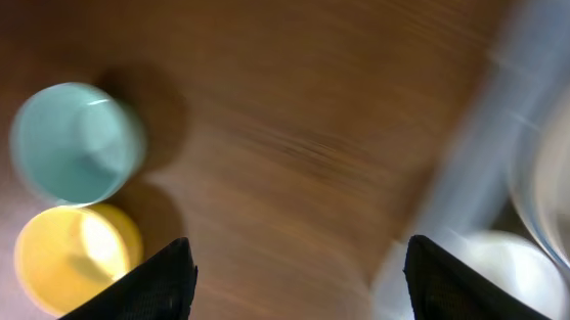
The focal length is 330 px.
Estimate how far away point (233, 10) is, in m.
0.34
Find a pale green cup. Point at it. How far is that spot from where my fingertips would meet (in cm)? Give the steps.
Where the fingertips would meet: pixel (300, 254), depth ≈ 9.5 cm
Pale green cup: pixel (76, 137), depth ≈ 36.7 cm
Ahead = object depth − fingertip depth = 36.7 − 9.5 = 27.2 cm
Right of the fingertips ≈ -25.2 cm
Down from the fingertips ≈ -3.3 cm
Distance = √(ahead² + right² + down²) = √(27.2² + (-25.2)² + (-3.3)²) = 37.2 cm
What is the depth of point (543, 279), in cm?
31.8
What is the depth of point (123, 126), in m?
0.33
